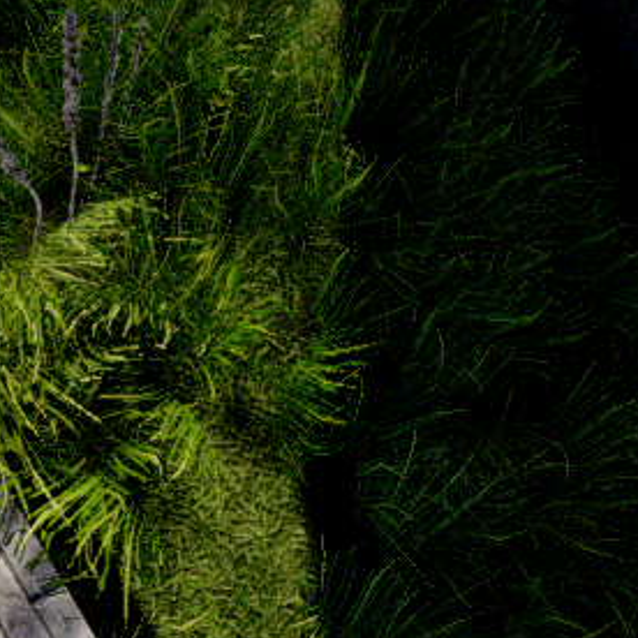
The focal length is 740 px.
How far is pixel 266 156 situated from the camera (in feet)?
10.5

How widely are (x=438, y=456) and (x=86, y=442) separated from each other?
1320 millimetres

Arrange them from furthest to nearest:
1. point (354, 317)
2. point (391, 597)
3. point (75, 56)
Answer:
point (354, 317) > point (391, 597) > point (75, 56)

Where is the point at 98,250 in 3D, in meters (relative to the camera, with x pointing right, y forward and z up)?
(-0.77, 2.89, 0.28)

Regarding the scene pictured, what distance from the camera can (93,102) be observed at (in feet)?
10.1

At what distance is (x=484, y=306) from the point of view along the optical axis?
3325mm

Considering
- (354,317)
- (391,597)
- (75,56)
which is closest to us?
(75,56)

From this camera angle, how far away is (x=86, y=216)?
3.17 metres

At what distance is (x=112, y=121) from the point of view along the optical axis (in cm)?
316

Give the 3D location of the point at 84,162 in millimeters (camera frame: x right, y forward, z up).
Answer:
(-936, 3218, 666)

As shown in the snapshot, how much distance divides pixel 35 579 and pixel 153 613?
428mm

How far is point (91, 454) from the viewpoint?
10.1ft

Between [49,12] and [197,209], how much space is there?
0.98 metres

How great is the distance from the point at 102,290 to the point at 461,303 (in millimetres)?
1498

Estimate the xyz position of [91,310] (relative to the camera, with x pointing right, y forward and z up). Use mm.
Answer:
(-773, 2885, 63)

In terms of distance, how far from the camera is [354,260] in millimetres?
3130

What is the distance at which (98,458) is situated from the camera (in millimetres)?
3075

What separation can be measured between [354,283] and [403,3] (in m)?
1.79

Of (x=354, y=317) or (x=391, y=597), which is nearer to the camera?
(x=391, y=597)

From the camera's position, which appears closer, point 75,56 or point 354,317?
point 75,56

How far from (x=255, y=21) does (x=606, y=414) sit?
245 centimetres

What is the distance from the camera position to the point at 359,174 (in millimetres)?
3293
